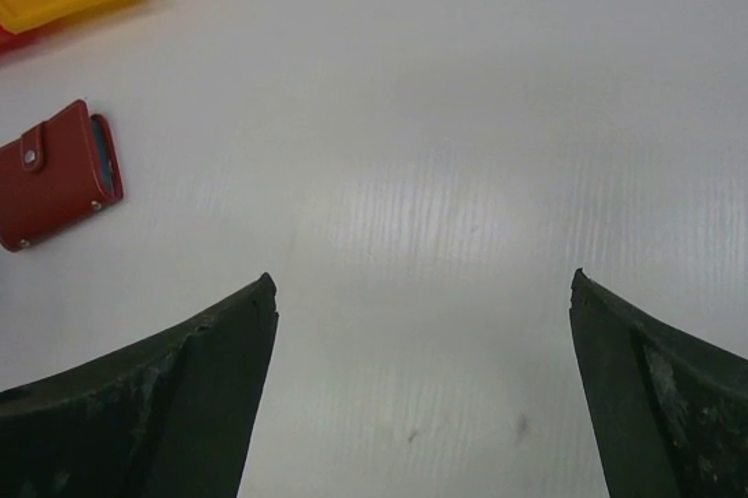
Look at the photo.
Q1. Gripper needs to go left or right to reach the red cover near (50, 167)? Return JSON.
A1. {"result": "left"}

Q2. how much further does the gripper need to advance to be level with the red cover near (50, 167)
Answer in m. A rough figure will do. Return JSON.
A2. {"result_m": 0.20}

